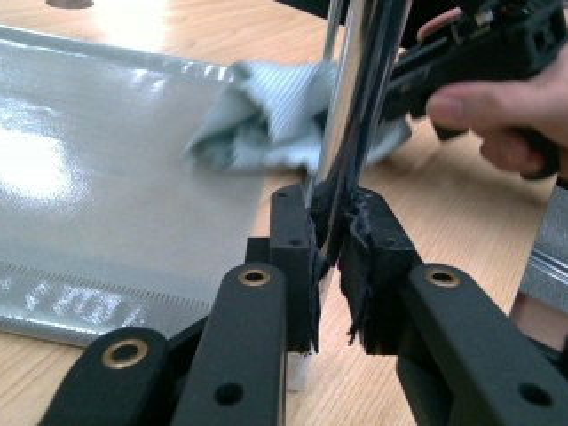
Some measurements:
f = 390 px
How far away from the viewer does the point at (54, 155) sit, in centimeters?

Approx. 23.3 centimeters.

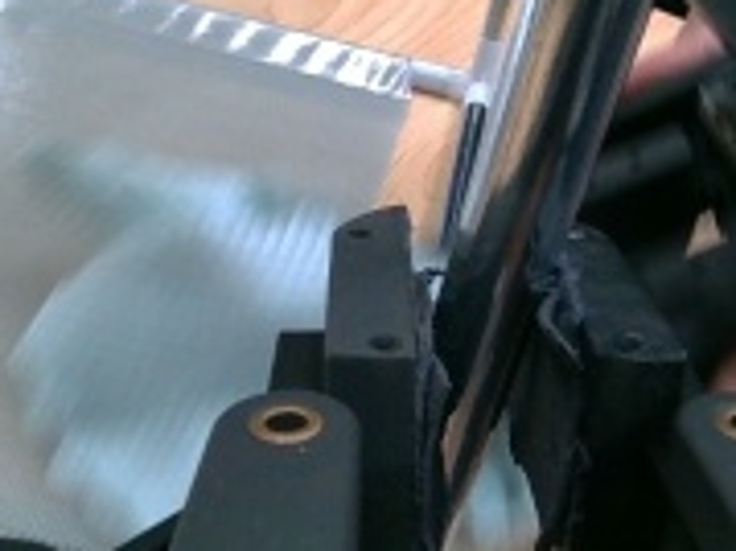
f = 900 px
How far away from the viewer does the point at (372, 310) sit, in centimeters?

Approx. 8.8 centimeters.

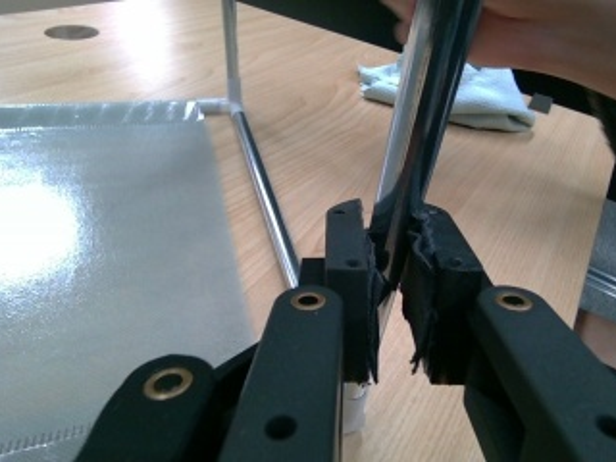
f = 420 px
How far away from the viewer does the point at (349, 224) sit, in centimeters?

Approx. 9.6 centimeters.

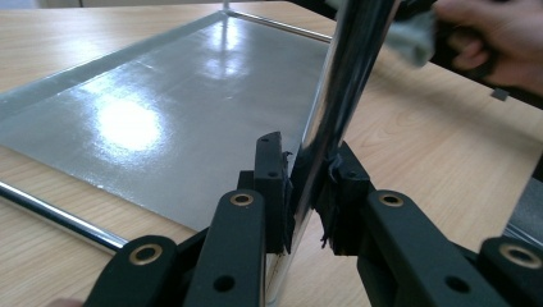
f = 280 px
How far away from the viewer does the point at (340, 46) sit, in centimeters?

Approx. 6.9 centimeters.

